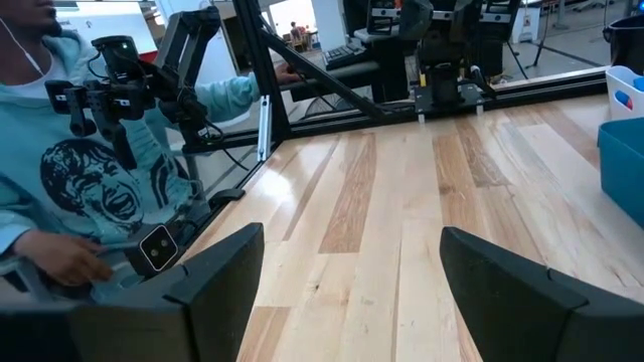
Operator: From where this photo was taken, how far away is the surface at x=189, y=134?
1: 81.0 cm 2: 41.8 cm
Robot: 1: 81.0 cm
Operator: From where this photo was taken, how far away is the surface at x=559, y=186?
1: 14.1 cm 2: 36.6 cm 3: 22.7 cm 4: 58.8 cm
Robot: 2: 36.6 cm
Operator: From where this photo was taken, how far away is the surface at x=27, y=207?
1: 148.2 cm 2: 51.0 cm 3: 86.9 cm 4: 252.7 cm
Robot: 2: 51.0 cm
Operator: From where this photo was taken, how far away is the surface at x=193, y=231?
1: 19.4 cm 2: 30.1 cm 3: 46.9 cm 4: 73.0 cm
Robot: 3: 46.9 cm
